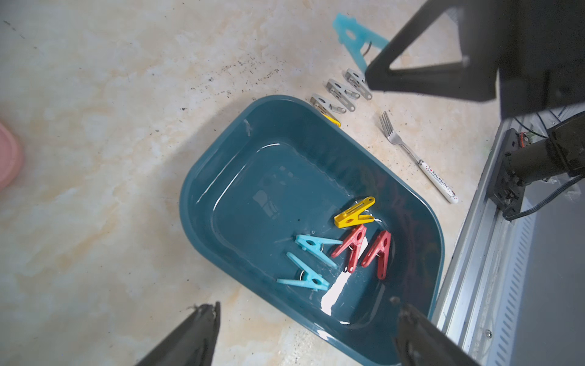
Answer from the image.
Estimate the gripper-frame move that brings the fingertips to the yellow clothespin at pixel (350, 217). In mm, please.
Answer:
62 mm right, then 48 mm down, then 142 mm forward.
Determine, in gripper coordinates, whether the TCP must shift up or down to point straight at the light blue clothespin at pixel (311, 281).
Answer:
Down.
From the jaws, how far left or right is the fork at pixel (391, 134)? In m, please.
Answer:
0.147 m right.
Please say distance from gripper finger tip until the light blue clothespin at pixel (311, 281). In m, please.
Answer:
~0.123 m.
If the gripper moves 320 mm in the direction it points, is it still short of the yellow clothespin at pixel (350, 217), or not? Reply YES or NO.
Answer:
NO.
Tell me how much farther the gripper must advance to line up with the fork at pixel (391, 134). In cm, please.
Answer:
~26.5 cm.
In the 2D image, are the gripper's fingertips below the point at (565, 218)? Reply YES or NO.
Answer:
YES.
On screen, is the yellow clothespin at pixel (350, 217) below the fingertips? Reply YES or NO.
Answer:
NO.
